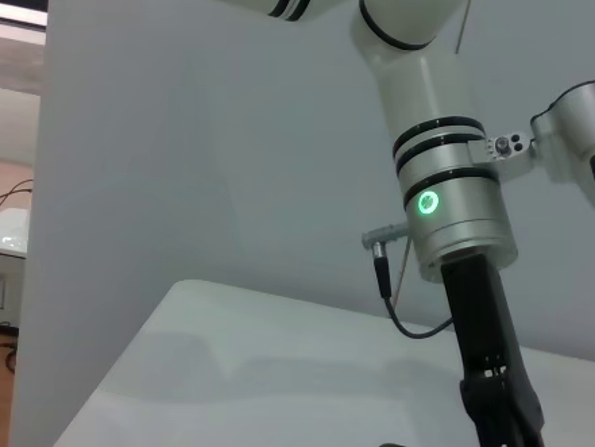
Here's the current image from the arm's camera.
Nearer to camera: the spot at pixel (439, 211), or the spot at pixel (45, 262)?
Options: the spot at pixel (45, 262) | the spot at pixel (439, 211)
the spot at pixel (439, 211)
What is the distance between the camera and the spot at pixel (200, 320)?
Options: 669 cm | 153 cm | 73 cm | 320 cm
73 cm
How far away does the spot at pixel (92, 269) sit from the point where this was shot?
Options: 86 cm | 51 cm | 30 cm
86 cm
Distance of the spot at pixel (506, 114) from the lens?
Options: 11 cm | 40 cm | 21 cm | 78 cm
78 cm
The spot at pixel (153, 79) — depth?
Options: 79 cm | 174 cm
79 cm
